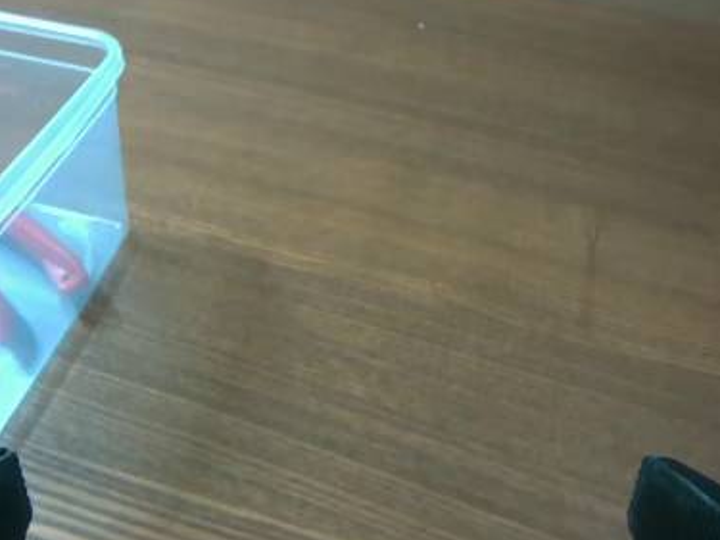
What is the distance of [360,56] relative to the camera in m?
0.446

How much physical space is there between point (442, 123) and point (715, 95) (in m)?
0.222

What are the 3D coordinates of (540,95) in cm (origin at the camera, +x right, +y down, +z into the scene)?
(12.5, -12.2, 43.7)

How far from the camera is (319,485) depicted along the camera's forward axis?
0.760 feet

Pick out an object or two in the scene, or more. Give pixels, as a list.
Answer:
- container [95, 68]

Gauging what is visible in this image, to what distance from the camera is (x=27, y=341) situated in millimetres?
231

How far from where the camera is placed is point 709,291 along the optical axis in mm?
327

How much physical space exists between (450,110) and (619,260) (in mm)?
148

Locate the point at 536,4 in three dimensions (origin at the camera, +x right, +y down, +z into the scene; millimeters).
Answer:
(151, -228, 536)

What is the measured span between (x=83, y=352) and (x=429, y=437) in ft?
0.482

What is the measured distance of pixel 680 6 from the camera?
54.4 cm

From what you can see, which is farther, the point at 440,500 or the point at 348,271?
the point at 348,271

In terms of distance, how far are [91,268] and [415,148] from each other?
20.0 centimetres

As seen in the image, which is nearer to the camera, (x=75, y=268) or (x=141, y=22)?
(x=75, y=268)

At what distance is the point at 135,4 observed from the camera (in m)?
0.461

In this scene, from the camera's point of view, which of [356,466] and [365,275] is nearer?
[356,466]

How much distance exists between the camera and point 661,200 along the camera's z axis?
0.373 metres

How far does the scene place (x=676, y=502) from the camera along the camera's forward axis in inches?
3.40
